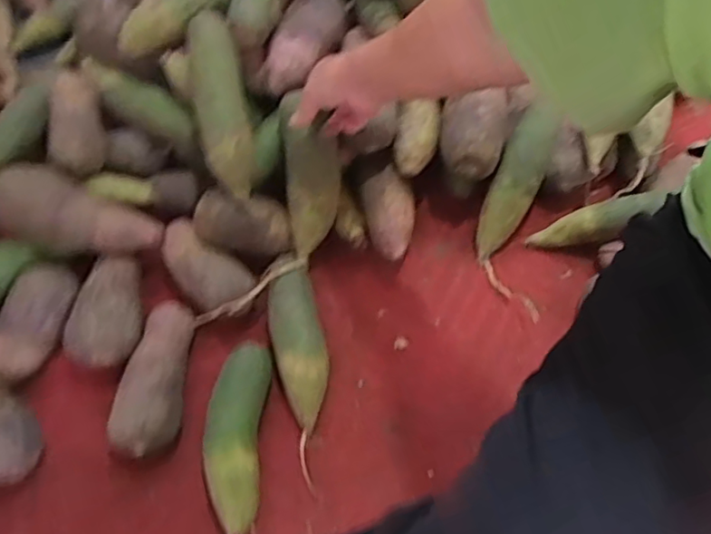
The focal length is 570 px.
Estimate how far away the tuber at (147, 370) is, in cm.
63.9
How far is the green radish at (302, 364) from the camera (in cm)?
65.8
